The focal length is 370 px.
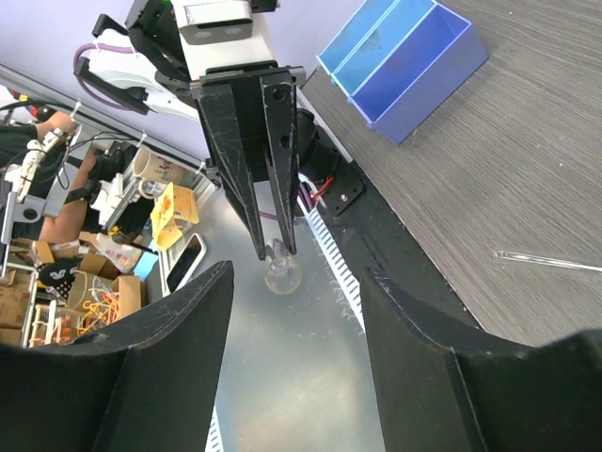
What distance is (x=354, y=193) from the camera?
1.884 ft

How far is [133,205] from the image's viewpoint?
1435 mm

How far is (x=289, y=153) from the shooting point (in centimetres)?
25.9

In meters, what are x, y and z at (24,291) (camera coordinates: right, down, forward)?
(-2.797, 0.663, 3.673)

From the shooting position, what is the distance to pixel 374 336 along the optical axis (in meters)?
0.116

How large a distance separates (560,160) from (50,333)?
3459 mm

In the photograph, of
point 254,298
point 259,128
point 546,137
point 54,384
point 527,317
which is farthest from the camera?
point 254,298

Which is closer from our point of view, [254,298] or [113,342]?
[113,342]

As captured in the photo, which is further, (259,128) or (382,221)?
(382,221)

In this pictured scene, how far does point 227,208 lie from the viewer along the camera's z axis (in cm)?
83.4

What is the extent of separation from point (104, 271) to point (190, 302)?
147.21 inches

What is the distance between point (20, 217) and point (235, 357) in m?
0.513

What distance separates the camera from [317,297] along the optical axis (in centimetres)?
57.0

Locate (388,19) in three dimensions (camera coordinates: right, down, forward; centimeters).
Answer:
(13.1, -31.2, 55.3)

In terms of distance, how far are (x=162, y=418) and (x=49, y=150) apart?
0.823m

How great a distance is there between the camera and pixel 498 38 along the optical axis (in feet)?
1.592

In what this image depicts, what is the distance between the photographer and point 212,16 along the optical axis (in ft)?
0.657

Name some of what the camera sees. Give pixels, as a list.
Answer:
- thin glass tube (546,261)
